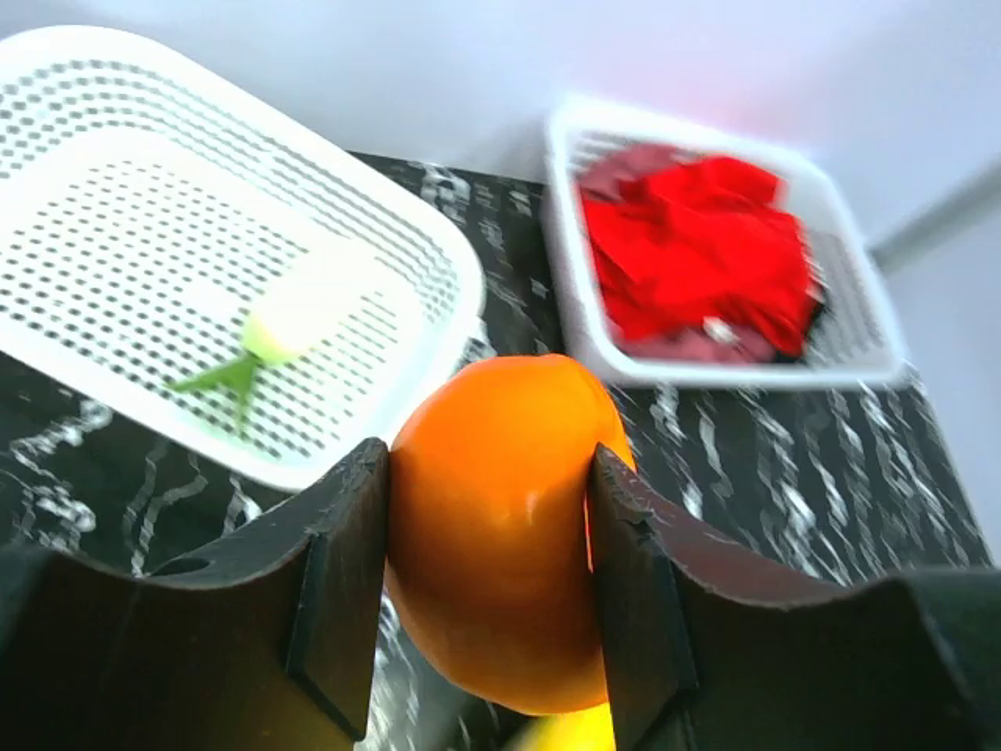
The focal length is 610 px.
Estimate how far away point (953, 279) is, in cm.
75.9
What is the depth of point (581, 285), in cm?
46.7
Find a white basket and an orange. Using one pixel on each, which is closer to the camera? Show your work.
White basket: at (161, 194), depth ≈ 47.8 cm
Orange: at (488, 578), depth ≈ 12.2 cm
Comparison: 12.2 < 47.8
Answer: orange
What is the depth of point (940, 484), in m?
0.680
